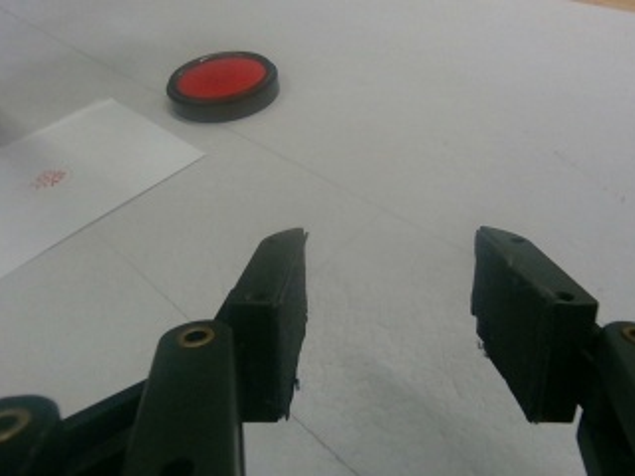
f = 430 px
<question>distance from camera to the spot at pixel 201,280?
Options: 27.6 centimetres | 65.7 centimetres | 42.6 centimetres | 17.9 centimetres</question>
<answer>17.9 centimetres</answer>
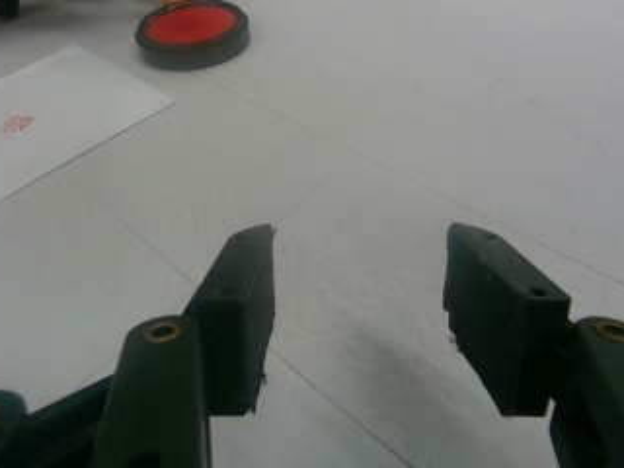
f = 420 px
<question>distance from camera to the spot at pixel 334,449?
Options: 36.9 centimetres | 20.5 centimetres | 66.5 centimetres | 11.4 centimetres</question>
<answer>11.4 centimetres</answer>
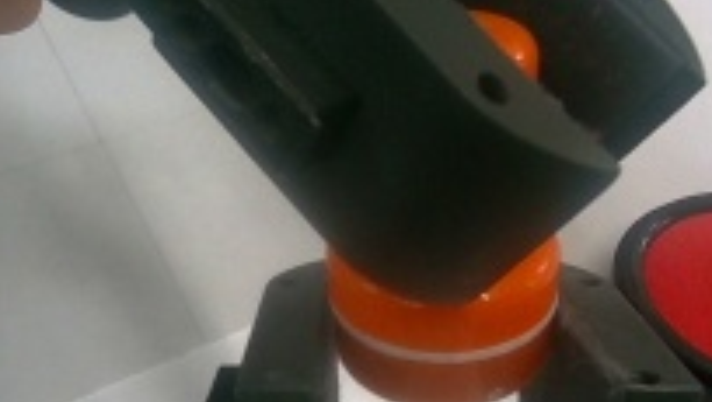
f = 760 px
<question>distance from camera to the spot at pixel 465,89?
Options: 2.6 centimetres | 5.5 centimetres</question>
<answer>5.5 centimetres</answer>
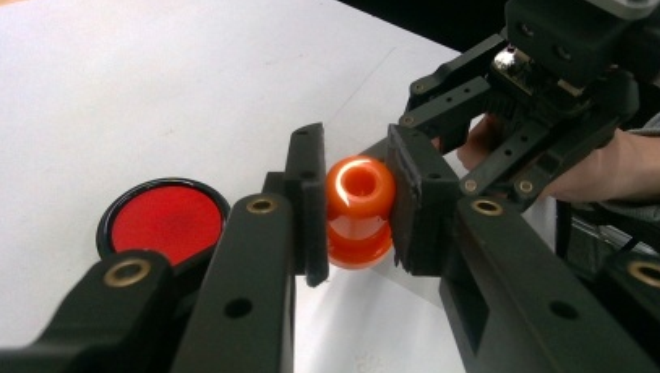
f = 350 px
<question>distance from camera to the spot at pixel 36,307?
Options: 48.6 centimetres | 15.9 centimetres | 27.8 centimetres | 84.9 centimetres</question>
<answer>15.9 centimetres</answer>
